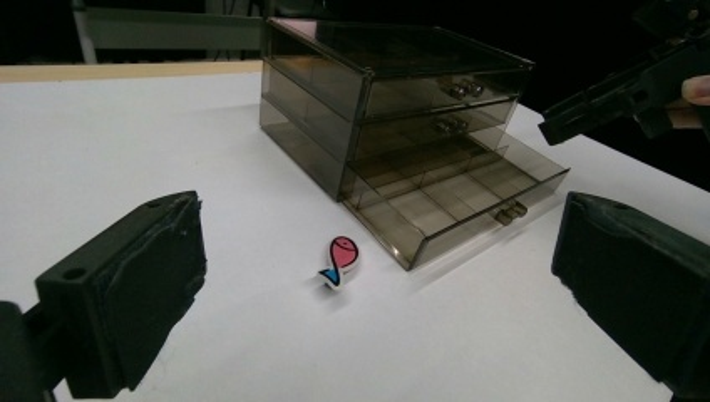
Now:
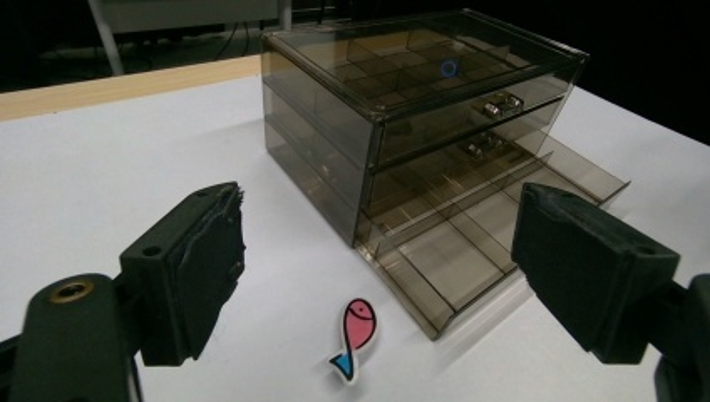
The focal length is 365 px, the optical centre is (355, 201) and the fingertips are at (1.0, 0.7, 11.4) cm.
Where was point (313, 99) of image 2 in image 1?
[309, 72]
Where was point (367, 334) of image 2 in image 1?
[350, 259]
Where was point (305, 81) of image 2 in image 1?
[303, 57]
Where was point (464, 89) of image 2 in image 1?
[437, 67]
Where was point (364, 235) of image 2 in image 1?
[347, 192]
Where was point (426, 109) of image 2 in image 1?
[406, 76]
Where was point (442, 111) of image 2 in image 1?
[418, 86]
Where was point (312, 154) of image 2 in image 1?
[303, 121]
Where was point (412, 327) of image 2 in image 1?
[389, 260]
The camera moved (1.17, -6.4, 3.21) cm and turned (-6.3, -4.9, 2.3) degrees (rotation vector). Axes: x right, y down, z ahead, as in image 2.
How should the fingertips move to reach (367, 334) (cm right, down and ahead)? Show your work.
Match in image 1: (350, 259)
Lens distortion: small
Without the rotation = (350, 259) rotated by (6.3, 4.9, -2.3) degrees = (383, 218)
Disparity in y = 218 - 334 = -116 px
Pixels from centre = 218 - 201 = 17 px
Depth = (focal length * move down - pixels from centre * move ahead) / disparity = (365 * (-6.4) - 17 * 3.21) / (-116) = (-2336 - 54.57) / (-116) = -2390.57 / (-116) = 20.6 cm
Right of the camera = (x - centre x) * depth / focal length = (367 - 355) * 20.6 / 365 = 0.7 cm
Down from the camera = (y - centre y) * depth / focal length = (334 - 201) * 20.6 / 365 = 7.5 cm
Offset = (right, down, depth) - fingertips = (0.7, 7.5, 20.6) - (1.0, 0.7, 11.4) = (-0.3, 6.8, 9.2) cm
Between the fingers? no
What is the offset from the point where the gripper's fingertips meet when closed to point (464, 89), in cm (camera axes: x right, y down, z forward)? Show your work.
Match in image 1: (437, 67)
Lens distortion: small
Without the rotation = (437, 67) rotated by (6.3, 4.9, -2.3) degrees = (469, 11)
Disparity in y = 11 - 89 = -78 px
Pixels from centre = 11 - 201 = -190 px
Depth = (focal length * move down - pixels from centre * move ahead) / disparity = (365 * (-6.4) - (-190) * 3.21) / (-78) = (-2336 - (-609.9)) / (-78) = -1726.1 / (-78) = 22.1 cm
Right of the camera = (x - centre x) * depth / focal length = (464 - 355) * 22.1 / 365 = 6.6 cm
Down from the camera = (y - centre y) * depth / focal length = (89 - 201) * 22.1 / 365 = -6.8 cm
Offset = (right, down, depth) - fingertips = (6.6, -6.8, 22.1) - (1.0, 0.7, 11.4) = (5.6, -7.5, 10.7) cm
Between the fingers? no
